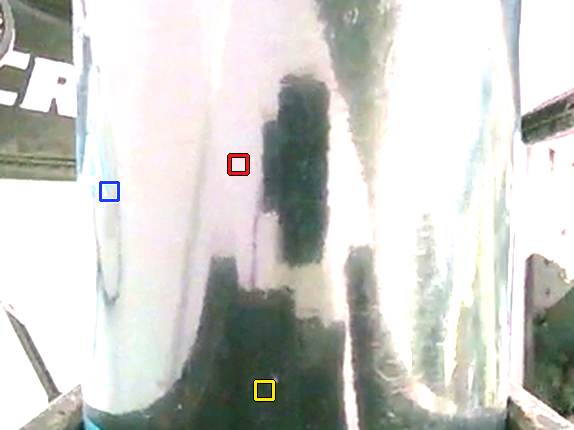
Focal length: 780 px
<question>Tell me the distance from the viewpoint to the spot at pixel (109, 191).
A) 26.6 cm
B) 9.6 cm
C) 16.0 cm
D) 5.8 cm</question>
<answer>B</answer>
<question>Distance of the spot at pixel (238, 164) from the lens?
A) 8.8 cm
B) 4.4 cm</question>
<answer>A</answer>
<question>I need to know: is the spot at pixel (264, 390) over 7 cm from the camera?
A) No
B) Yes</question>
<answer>B</answer>
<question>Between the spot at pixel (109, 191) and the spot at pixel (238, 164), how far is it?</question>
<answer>1.9 cm</answer>
